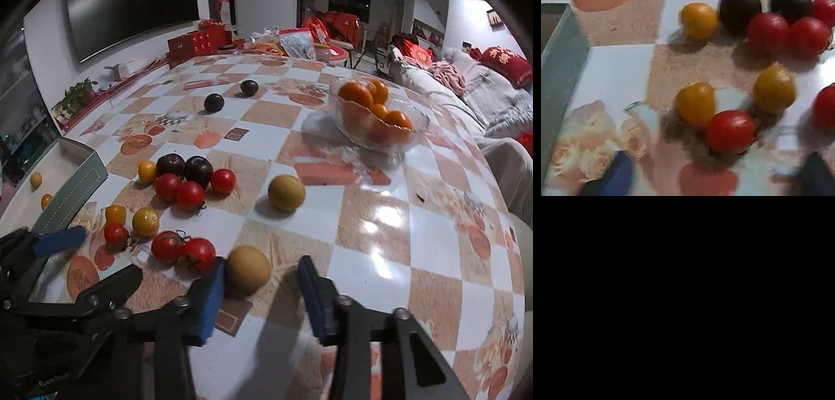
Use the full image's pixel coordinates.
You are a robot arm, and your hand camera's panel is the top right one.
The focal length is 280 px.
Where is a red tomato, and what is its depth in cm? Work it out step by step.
Pixel: (729, 131)
Endpoints: (705, 132), (756, 132)
Size in the image = 756 − 705 = 51 px
Real size ≈ 2.2 cm
Depth = focal length × real size / size in the image = 280 × 2.2 / 51 = 12.1 cm
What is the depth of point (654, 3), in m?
0.180
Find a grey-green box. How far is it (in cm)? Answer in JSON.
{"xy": [543, 106], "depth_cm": 11.0}
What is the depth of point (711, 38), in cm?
16.2
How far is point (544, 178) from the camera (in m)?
0.111
